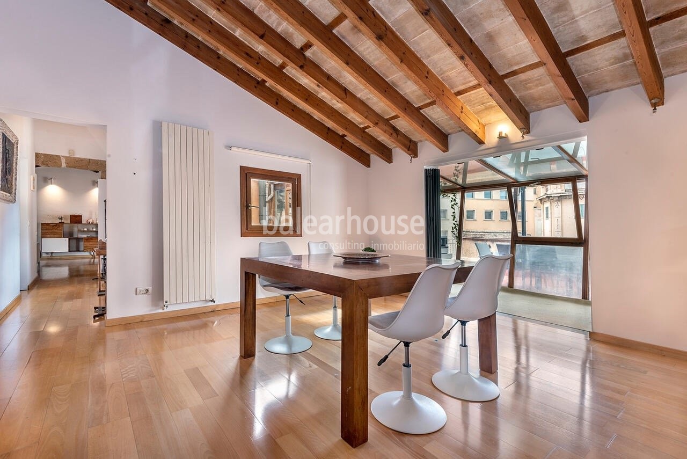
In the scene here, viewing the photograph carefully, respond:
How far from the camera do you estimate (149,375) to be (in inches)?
88.3

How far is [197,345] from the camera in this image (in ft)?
9.29

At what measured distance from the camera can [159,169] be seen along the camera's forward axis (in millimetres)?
3723

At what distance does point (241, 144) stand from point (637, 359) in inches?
184

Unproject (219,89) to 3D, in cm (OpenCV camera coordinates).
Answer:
(-161, -183, 415)

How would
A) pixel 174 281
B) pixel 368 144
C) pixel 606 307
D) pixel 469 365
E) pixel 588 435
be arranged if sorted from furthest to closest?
pixel 368 144 > pixel 174 281 > pixel 606 307 > pixel 469 365 > pixel 588 435

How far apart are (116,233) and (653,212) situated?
5.20 meters

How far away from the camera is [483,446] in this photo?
4.91ft

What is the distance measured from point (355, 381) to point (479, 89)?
3.18 meters

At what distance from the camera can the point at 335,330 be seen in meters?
3.14

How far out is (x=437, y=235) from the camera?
4.70 m

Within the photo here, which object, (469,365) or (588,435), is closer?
(588,435)

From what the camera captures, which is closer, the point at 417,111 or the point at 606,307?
the point at 606,307

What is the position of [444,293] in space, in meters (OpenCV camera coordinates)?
(0.52, 0.33, 1.66)

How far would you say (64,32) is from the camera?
128 inches

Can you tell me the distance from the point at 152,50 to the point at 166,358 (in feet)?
11.2

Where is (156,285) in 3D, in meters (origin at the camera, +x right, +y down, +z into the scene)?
(-2.18, 0.65, 3.71)

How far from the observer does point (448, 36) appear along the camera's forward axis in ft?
8.22

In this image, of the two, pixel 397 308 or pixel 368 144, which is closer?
pixel 397 308

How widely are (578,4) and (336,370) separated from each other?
3.16 meters

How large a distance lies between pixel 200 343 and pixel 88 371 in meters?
0.80

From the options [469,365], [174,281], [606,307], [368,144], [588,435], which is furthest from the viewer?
[368,144]

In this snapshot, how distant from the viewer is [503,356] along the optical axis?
8.58 ft
